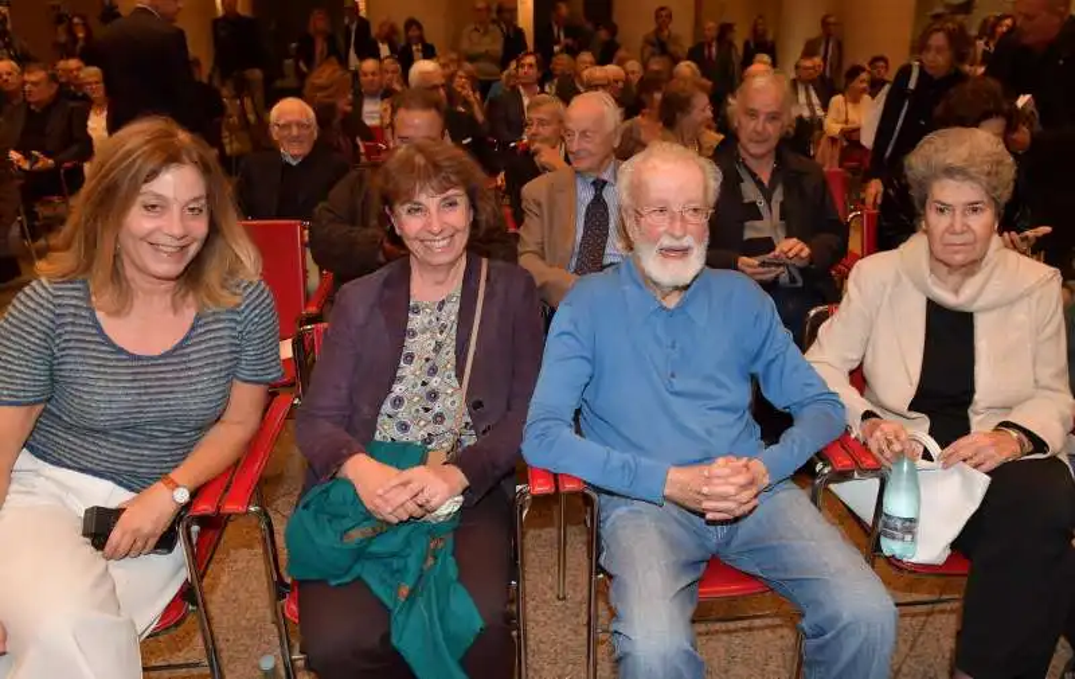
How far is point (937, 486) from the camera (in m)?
1.992
